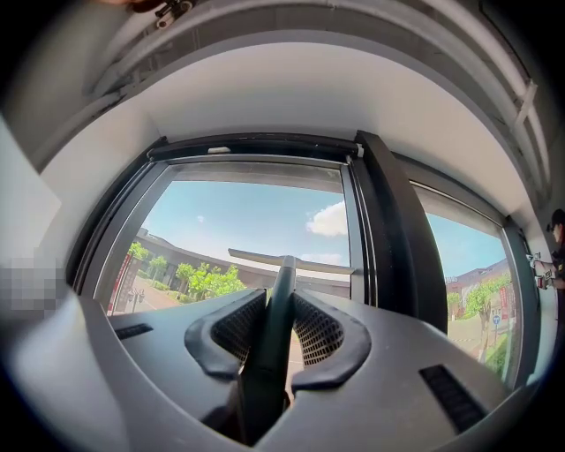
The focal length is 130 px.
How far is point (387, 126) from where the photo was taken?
12.50 inches

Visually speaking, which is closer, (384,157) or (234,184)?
(384,157)

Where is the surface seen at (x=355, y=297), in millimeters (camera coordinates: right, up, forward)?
(133, -127, 199)

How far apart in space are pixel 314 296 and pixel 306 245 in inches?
7.88

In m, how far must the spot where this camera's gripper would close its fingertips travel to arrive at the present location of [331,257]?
0.20

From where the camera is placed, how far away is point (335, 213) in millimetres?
328

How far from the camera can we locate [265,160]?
44.6 centimetres

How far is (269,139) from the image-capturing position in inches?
13.32

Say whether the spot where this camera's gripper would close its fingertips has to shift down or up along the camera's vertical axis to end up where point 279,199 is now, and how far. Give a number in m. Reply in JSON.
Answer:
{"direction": "up", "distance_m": 0.124}

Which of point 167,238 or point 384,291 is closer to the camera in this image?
point 384,291

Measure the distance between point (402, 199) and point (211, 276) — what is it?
413 mm

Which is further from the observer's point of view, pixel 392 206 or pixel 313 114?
pixel 313 114

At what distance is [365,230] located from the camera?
8.69 inches

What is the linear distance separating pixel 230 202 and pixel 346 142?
373 mm

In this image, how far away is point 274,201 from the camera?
361 millimetres

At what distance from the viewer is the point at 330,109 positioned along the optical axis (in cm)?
33.5

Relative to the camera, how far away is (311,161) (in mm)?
408

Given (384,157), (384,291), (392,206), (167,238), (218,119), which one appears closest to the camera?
(384,291)

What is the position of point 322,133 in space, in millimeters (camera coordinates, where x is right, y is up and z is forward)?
(154, 325, 412)

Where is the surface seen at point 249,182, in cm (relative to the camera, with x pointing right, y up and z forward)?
(-9.7, 13.6, 41.2)

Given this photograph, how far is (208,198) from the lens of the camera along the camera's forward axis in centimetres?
38.9

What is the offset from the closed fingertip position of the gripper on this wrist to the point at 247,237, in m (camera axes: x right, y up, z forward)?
(-0.068, 0.021, 0.201)

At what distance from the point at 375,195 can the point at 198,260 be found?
42.6 centimetres

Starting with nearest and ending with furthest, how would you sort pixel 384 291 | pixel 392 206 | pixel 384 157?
pixel 384 291 → pixel 392 206 → pixel 384 157

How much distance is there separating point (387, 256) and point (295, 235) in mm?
190

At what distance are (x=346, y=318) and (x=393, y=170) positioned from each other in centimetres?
33.8

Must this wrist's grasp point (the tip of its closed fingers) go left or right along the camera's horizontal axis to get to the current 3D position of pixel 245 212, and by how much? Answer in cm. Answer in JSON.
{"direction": "left", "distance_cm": 8.3}
